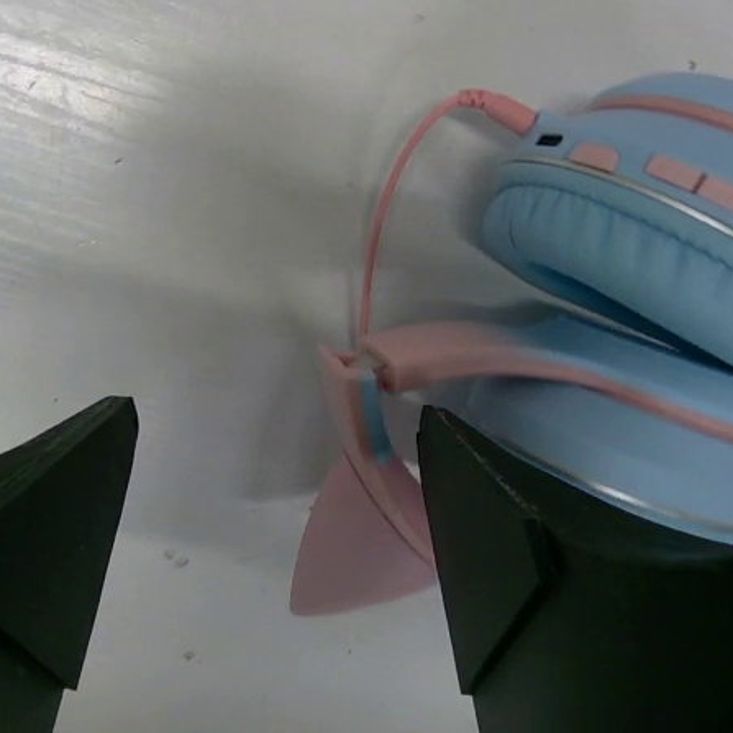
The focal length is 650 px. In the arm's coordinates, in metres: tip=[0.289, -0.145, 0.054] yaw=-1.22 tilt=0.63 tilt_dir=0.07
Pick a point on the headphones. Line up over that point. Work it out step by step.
Headphones: at (661, 209)
Where the gripper would land: (247, 356)
Error right in the image: about 0.077 m
Error up in the image: about 0.048 m
Image right, in the arm's axes = (cos(yaw), sin(yaw)) = (cos(-1.22), sin(-1.22)) = (0.344, -0.939)
Image up, in the arm's axes = (-sin(yaw), cos(yaw)) = (0.939, 0.344)
Move = error right * image right + error up * image up = 0.077 * (0.344, -0.939) + 0.048 * (0.939, 0.344) = (0.072, -0.056) m
Goal = tip + move = (0.289, -0.145) + (0.072, -0.056) = (0.361, -0.201) m
Length of the move = sqrt(0.072^2 + (-0.056)^2) = 0.091 m
Lined up already (within 0.02 m)? 0.091 >= 0.02, so no
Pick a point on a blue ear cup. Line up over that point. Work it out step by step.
Blue ear cup: at (596, 236)
Where the gripper would land: (247, 356)
Error right in the image: about 0.069 m
Error up in the image: about 0.042 m
Image right, in the arm's axes = (cos(yaw), sin(yaw)) = (cos(-1.22), sin(-1.22)) = (0.344, -0.939)
Image up, in the arm's axes = (-sin(yaw), cos(yaw)) = (0.939, 0.344)
Move = error right * image right + error up * image up = 0.069 * (0.344, -0.939) + 0.042 * (0.939, 0.344) = (0.063, -0.050) m
Goal = tip + move = (0.289, -0.145) + (0.063, -0.050) = (0.352, -0.195) m
Length of the move = sqrt(0.063^2 + (-0.050)^2) = 0.080 m
Lined up already (within 0.02 m)? 0.080 >= 0.02, so no
